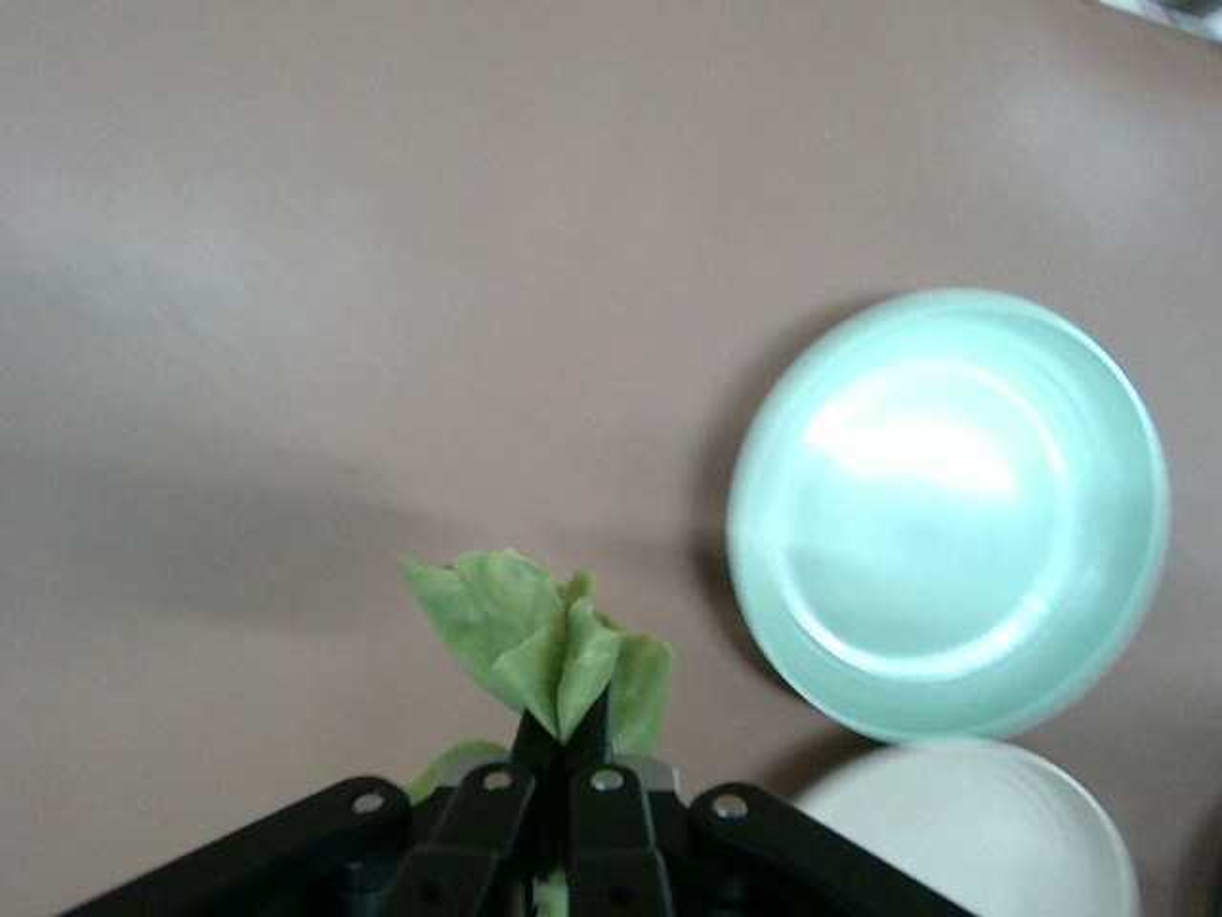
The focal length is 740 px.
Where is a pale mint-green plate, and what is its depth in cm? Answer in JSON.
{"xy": [948, 495], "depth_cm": 34.0}
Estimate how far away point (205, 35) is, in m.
0.290
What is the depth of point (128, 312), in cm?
29.8
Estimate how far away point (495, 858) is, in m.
0.091
